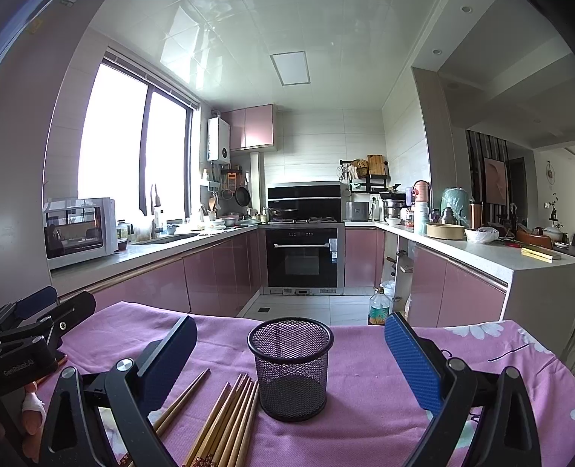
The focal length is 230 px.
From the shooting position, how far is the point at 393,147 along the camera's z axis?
2.346 meters

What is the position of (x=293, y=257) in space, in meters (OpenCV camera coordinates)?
(0.059, 0.247, 2.401)

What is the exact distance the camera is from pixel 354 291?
7.628 feet

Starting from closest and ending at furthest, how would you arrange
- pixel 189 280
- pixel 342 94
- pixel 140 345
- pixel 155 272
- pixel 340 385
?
pixel 340 385, pixel 140 345, pixel 155 272, pixel 189 280, pixel 342 94

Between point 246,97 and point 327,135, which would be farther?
point 327,135

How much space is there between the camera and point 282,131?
9.195 ft

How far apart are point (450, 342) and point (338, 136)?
2826mm

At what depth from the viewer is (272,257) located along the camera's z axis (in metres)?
2.427

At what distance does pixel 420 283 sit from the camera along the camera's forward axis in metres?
1.080

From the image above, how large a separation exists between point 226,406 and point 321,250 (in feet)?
7.149

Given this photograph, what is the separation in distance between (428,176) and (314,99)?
1.632 m

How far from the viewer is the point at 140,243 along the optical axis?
1.248 metres

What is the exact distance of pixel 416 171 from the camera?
174.5 cm

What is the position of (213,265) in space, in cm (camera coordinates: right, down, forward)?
(-47.9, 20.0, 143.6)

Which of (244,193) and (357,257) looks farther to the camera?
(244,193)

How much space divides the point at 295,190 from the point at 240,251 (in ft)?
3.721

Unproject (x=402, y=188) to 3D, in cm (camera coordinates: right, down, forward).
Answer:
(104.6, -42.9, 189.8)

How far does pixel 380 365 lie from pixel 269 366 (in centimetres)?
18.3

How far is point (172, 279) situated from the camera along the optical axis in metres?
0.984

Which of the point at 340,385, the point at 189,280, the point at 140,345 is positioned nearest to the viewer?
the point at 340,385

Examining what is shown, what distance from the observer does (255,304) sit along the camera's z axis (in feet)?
7.291

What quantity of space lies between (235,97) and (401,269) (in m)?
2.410
